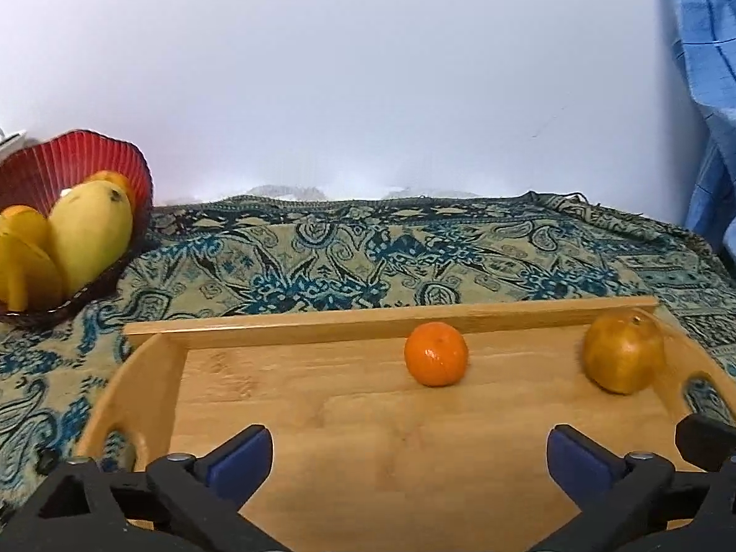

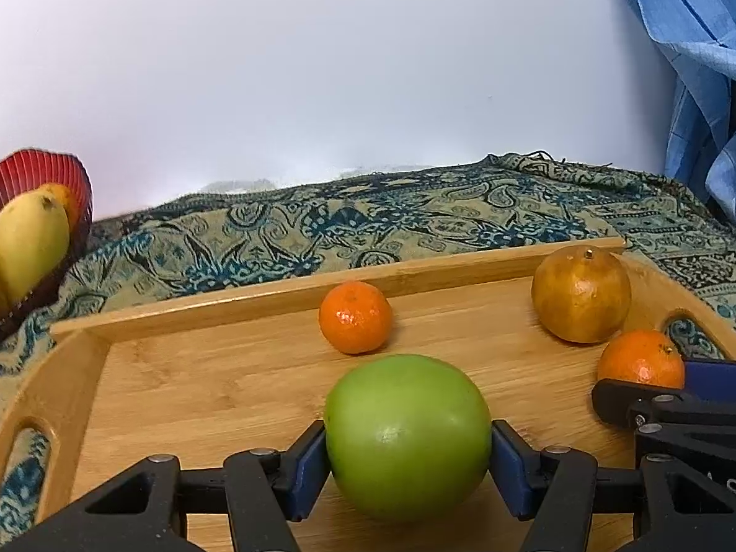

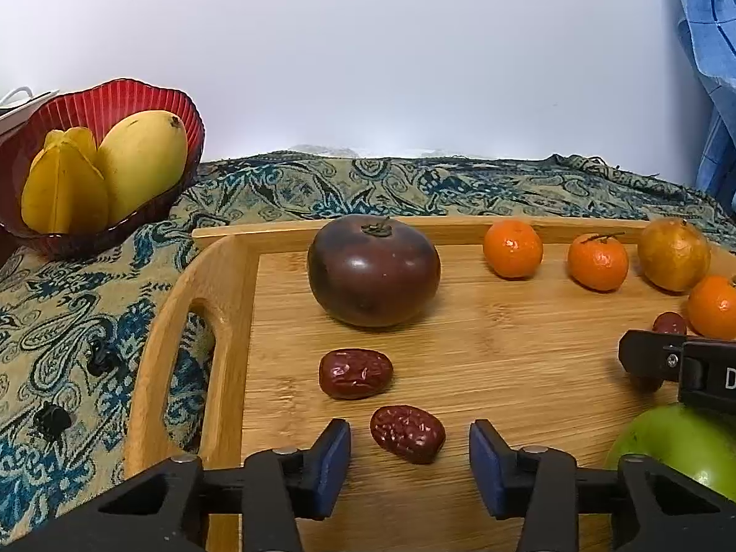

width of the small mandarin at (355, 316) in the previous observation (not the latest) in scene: 37 mm
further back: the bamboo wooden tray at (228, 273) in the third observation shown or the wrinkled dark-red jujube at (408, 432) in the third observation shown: the bamboo wooden tray
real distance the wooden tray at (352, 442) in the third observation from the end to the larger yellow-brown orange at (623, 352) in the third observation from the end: 161 mm
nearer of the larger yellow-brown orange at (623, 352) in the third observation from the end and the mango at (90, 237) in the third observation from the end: the larger yellow-brown orange
